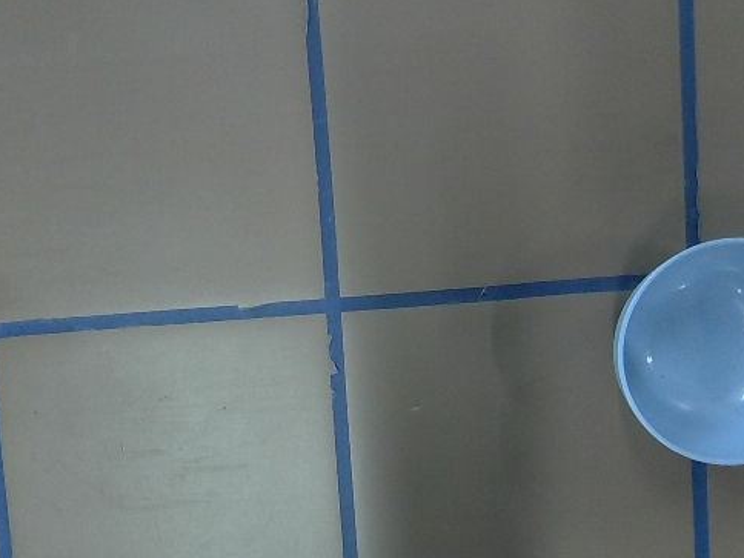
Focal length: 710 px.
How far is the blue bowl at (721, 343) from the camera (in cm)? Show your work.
Real size: about 13.3 cm
Edges: (721, 240), (721, 463)
Size in the image = 463 - 240 = 223 px
Depth = focal length * real size / size in the image = 710 * 13.3 / 223 = 42.3 cm
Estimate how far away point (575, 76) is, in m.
0.47
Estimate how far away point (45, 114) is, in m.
0.47
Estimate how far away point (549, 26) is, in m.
0.46
